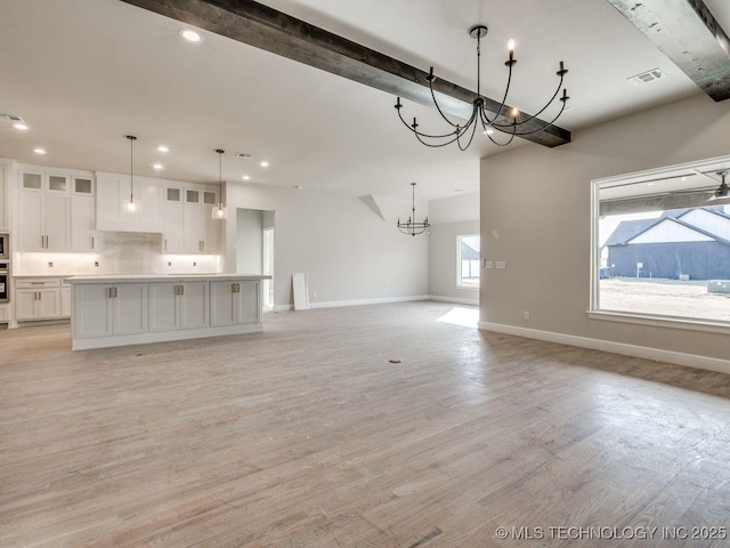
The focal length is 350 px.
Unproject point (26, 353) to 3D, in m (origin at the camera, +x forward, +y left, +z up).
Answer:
(4.59, 4.39, -1.03)

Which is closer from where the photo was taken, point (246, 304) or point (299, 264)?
point (246, 304)

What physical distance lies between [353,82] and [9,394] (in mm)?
4364

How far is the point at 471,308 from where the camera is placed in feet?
30.0

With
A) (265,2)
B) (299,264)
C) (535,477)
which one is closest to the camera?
(535,477)

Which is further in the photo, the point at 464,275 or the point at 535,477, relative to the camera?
the point at 464,275

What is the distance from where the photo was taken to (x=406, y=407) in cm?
292

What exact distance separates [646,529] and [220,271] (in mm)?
8279

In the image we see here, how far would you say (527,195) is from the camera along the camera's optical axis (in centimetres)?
563

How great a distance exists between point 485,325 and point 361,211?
516 cm

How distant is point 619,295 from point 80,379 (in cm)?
660

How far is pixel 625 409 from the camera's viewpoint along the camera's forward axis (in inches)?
114

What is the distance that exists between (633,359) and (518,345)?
133 cm

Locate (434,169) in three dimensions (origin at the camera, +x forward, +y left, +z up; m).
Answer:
(7.20, -1.41, 2.13)

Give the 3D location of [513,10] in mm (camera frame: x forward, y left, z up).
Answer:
(2637, -1112, 1963)

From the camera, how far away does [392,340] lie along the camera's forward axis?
540 centimetres

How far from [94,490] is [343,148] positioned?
5.24 metres

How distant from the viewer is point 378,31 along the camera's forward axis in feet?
9.56

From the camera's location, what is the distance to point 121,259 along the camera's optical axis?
25.4 ft

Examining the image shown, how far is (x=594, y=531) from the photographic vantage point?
5.16 feet

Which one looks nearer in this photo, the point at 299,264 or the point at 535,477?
the point at 535,477

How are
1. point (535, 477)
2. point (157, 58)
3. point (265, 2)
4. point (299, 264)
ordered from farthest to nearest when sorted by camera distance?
point (299, 264)
point (157, 58)
point (265, 2)
point (535, 477)

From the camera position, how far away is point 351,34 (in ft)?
9.75
